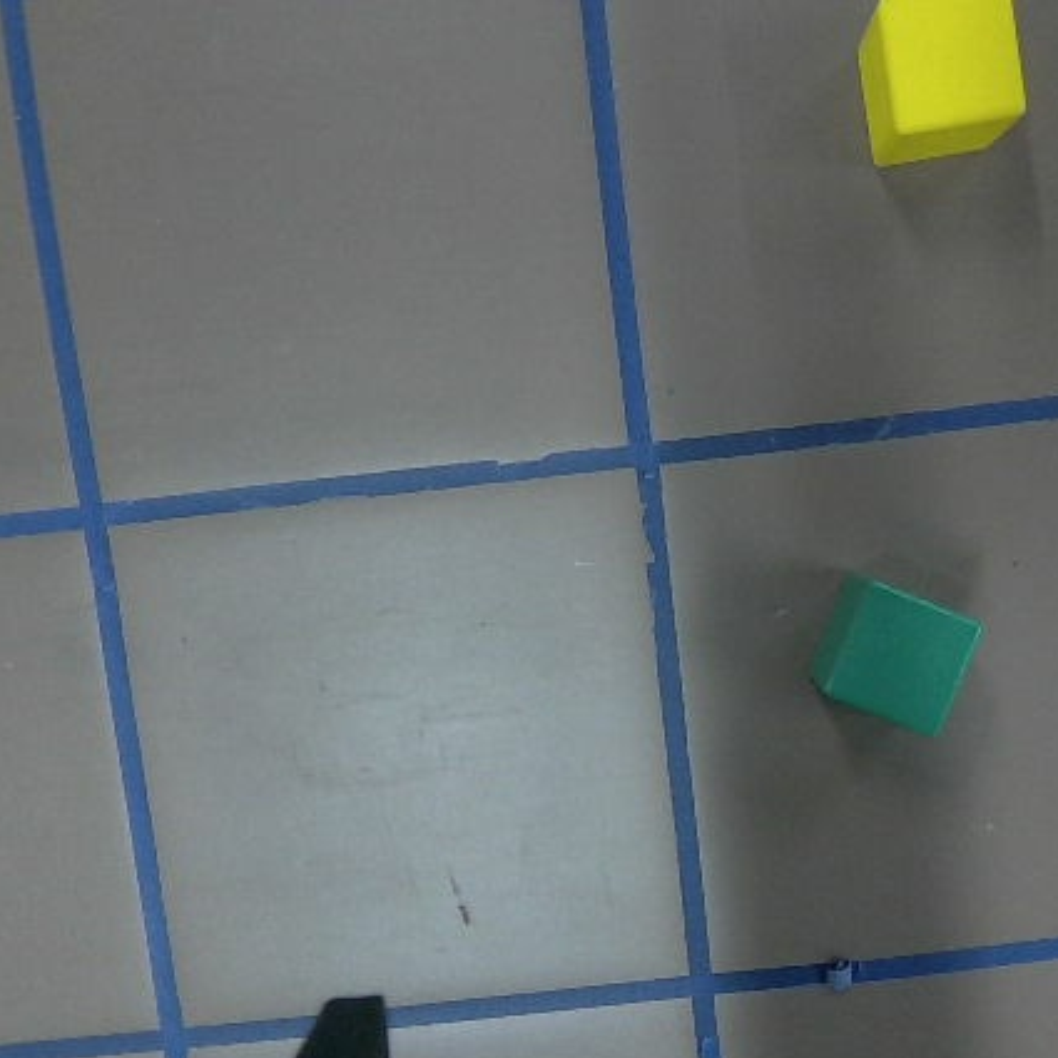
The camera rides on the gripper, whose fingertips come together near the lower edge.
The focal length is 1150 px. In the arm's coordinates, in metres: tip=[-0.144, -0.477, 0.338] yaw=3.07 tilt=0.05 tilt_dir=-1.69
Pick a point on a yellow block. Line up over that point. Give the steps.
Yellow block: pixel (942, 60)
Spot straight below the gripper: (675, 684)
Error right in the image ≈ 0.102 m
Error up in the image ≈ 0.238 m
Image right, in the arm's axes = (cos(yaw), sin(yaw)) = (cos(3.07), sin(3.07)) = (-0.997, 0.072)
Image up, in the arm's axes = (-sin(yaw), cos(yaw)) = (-0.072, -0.997)
Move = error right × image right + error up × image up = 0.102 × (-0.997, 0.072) + 0.238 × (-0.072, -0.997) = (-0.119, -0.230) m
Target = tip + move = (-0.144, -0.477) + (-0.119, -0.230) = (-0.263, -0.707) m
Distance to move = √((-0.119)² + (-0.230)²) = 0.259 m
Lined up already (within 0.02 m)? 0.259 ≥ 0.02, so no
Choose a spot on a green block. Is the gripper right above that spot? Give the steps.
Green block: pixel (897, 653)
Spot straight below the gripper: (675, 684)
Error right in the image ≈ 0.085 m
Error up in the image ≈ 0.017 m
Image right, in the arm's axes = (cos(yaw), sin(yaw)) = (cos(3.07), sin(3.07)) = (-0.997, 0.072)
Image up, in the arm's axes = (-sin(yaw), cos(yaw)) = (-0.072, -0.997)
Move = error right × image right + error up × image up = 0.085 × (-0.997, 0.072) + 0.017 × (-0.072, -0.997) = (-0.086, -0.011) m
Target = tip + move = (-0.144, -0.477) + (-0.086, -0.011) = (-0.230, -0.488) m
Distance to move = √((-0.086)² + (-0.011)²) = 0.087 m
Lined up (within 0.02 m)? 0.087 ≥ 0.02, so no
